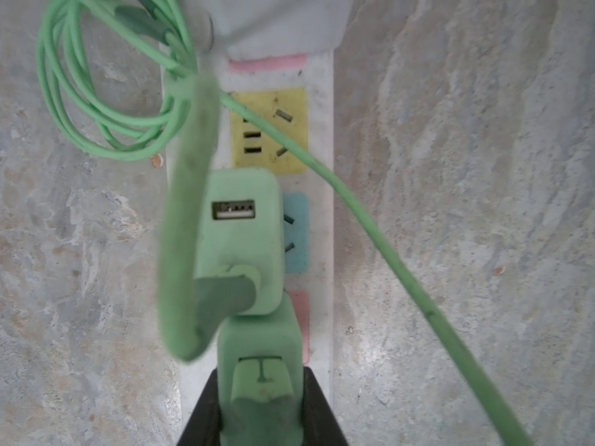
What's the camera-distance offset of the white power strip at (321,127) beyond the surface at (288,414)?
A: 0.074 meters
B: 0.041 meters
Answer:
A: 0.074 meters
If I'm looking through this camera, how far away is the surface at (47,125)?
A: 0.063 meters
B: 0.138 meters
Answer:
B: 0.138 meters
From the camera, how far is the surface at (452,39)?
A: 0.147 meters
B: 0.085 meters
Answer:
A: 0.147 meters
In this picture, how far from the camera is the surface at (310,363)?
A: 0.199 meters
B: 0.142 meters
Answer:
B: 0.142 meters
